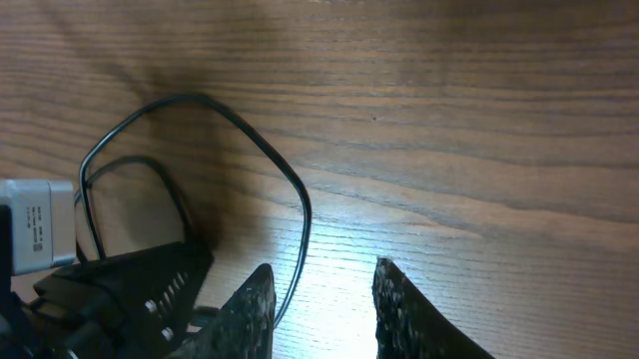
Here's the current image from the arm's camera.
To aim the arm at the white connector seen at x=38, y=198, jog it 0.127 m left and 0.002 m up.
